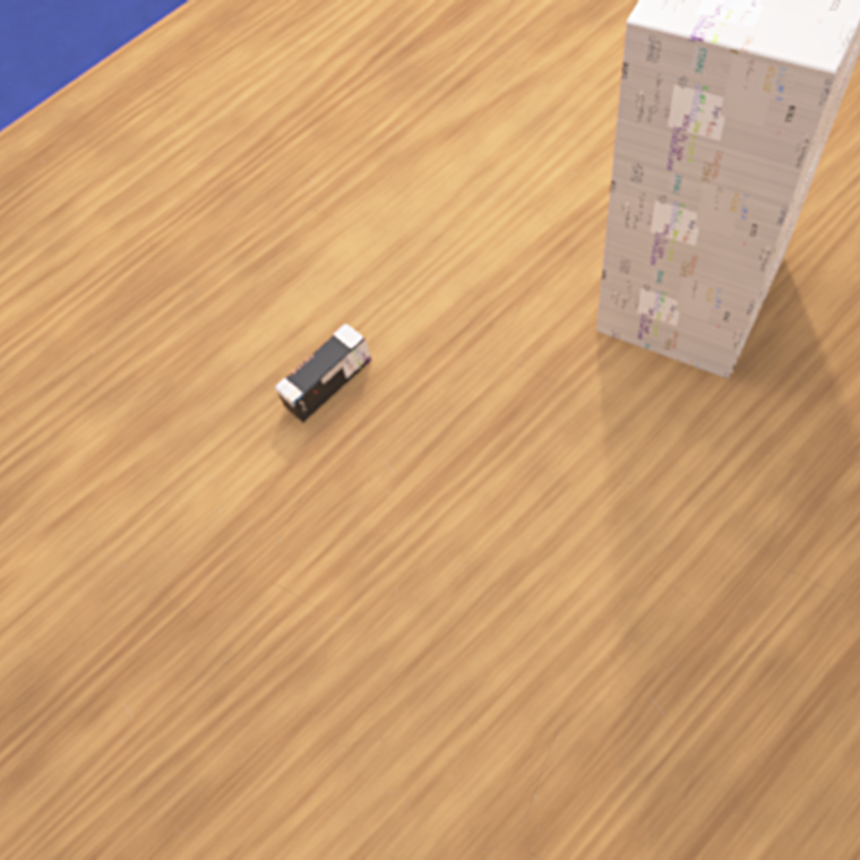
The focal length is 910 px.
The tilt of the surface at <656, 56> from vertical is 0 degrees.
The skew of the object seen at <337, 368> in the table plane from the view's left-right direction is 46 degrees.
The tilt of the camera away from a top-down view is 29 degrees.
